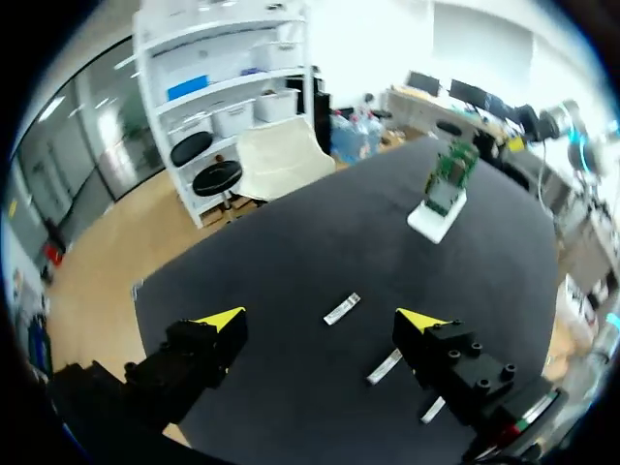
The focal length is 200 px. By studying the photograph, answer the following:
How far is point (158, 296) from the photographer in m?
0.263

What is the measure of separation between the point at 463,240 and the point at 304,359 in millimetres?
370

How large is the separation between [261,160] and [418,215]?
3.601 feet

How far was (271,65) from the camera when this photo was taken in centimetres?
100.3

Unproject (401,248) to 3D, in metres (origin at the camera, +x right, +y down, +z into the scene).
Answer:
(0.144, 0.020, 0.338)

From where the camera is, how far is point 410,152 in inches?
23.85

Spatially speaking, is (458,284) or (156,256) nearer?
(458,284)

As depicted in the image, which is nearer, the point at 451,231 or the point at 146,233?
the point at 451,231

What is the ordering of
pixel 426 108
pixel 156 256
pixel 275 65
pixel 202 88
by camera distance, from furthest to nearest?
pixel 426 108, pixel 156 256, pixel 275 65, pixel 202 88

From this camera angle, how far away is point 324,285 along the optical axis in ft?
0.967

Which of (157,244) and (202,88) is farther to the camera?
(157,244)

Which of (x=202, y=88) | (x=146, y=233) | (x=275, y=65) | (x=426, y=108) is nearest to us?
(x=202, y=88)

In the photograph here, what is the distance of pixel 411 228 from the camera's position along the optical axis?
1.218 ft

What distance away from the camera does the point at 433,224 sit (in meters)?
0.373

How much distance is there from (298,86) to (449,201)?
173.8 cm

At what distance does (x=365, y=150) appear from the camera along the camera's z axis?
1993mm

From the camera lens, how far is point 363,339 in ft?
0.779

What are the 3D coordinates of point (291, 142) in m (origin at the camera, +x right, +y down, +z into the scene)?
(-0.186, -0.615, 1.225)

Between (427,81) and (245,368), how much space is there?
369.5 cm

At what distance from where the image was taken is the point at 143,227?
4.744ft

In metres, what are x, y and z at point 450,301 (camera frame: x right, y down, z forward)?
(0.209, 0.103, 0.264)

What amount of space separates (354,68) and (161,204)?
2.743 metres

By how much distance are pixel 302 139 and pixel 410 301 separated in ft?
4.042
